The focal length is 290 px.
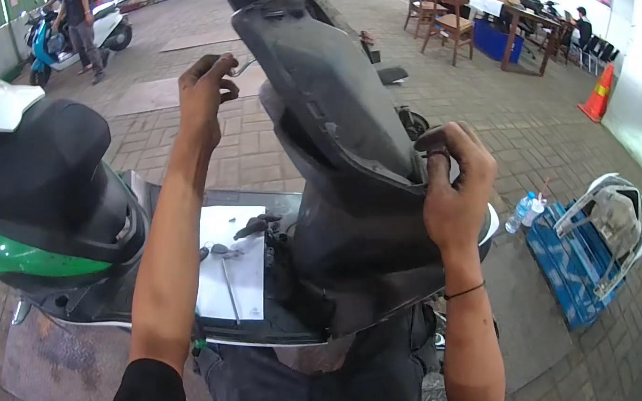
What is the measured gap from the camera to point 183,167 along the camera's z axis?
1.027 feet

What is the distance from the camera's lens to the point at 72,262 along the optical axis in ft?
1.39

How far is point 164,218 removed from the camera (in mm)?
296

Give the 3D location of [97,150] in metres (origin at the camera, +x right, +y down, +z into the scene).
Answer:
(-0.447, -0.088, 0.449)

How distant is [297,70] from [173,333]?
0.982 feet

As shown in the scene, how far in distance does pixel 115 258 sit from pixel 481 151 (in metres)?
0.67

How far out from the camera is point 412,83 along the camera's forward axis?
2.12m

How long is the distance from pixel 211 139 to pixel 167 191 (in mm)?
87

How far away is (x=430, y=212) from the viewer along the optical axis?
0.25 m

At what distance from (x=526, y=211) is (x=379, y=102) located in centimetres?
122.3

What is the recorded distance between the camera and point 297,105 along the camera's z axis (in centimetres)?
19.2

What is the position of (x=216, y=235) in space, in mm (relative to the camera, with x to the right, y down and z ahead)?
(-235, 83, 627)

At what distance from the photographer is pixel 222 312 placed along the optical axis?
0.51 m

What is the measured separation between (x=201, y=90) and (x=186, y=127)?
5.2cm

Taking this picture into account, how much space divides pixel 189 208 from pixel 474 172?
306mm

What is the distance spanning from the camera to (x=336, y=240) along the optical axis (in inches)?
18.43

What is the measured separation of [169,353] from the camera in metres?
0.26

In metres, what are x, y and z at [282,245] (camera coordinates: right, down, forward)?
(-0.089, 0.104, 0.665)
